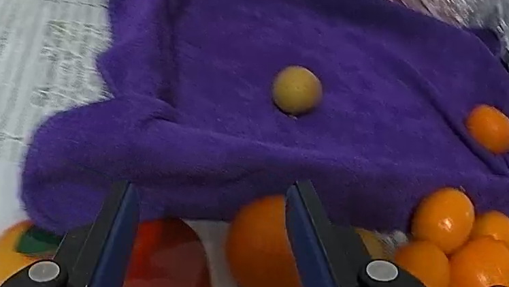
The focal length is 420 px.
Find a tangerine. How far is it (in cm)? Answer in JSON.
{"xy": [444, 219], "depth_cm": 16.8}
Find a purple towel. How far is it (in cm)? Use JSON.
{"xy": [205, 22], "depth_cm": 28.8}
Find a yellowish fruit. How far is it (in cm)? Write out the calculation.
Location: (296, 89)
Opposite edges: (278, 73), (314, 108)
Span in the image = √((314 − 278)² + (108 − 73)²) = 50 px
True span ≈ 2.8 cm
Distance = focal length × true span ÷ span in the image = 420 × 2.8 ÷ 50 = 23.5 cm
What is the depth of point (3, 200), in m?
0.147
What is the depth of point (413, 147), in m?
0.250
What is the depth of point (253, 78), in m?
0.254
